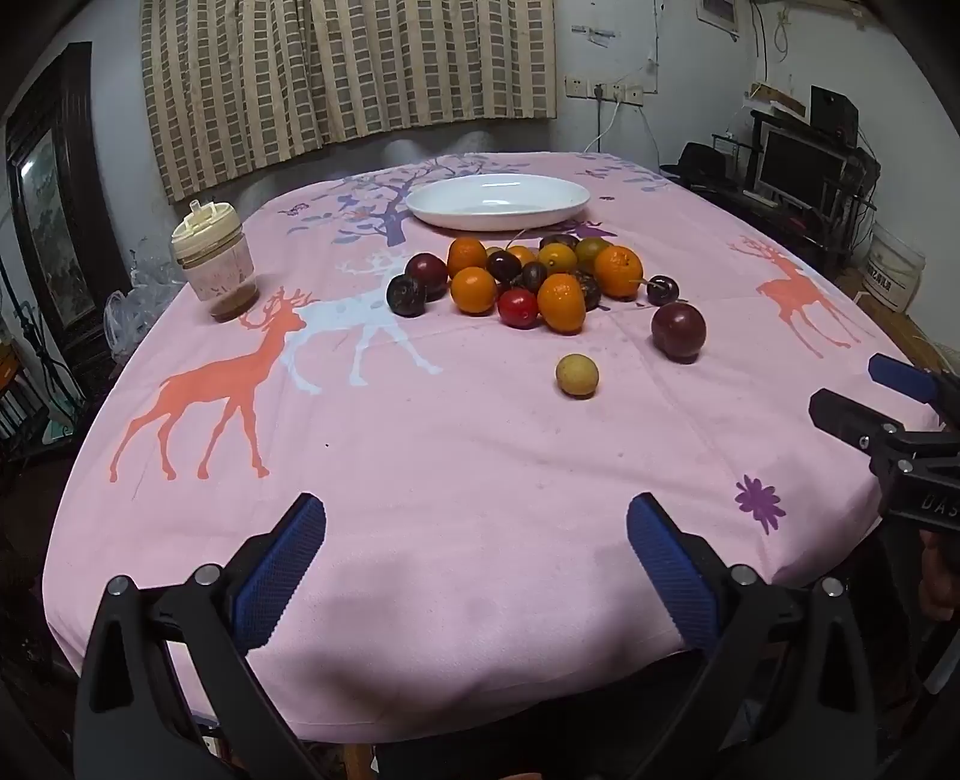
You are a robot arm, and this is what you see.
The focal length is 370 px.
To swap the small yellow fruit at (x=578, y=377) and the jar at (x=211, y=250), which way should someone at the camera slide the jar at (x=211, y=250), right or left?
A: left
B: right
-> B
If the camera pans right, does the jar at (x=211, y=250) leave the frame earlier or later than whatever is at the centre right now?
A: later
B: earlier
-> B
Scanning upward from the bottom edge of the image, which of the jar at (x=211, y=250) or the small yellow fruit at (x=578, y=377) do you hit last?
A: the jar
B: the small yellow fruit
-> A
